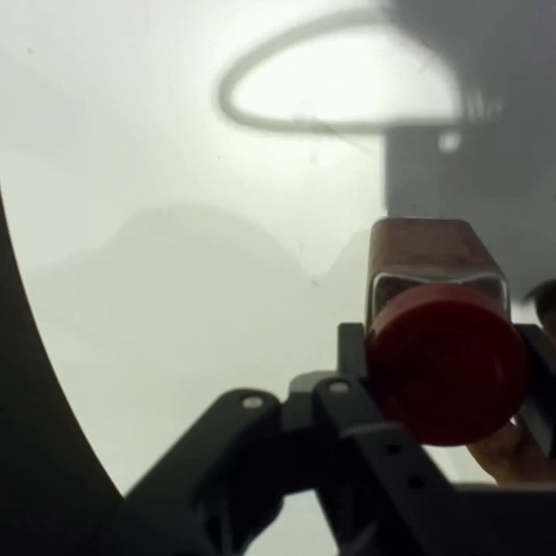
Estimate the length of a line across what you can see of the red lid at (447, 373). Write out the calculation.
Real size ≈ 4.6 cm
Edges: (447, 284), (447, 445)
Size in the image = 445 − 284 = 161 px
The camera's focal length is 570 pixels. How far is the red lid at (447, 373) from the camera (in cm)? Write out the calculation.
Distance = focal length × real size / size in the image = 570 × 4.6 / 161 = 16.3 cm
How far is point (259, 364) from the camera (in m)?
0.33
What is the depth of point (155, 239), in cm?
30.0
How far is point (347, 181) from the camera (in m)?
0.28
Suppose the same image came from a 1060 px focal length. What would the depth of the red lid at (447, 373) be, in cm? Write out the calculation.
Distance = focal length × real size / size in the image = 1060 × 4.6 / 161 = 30.3 cm
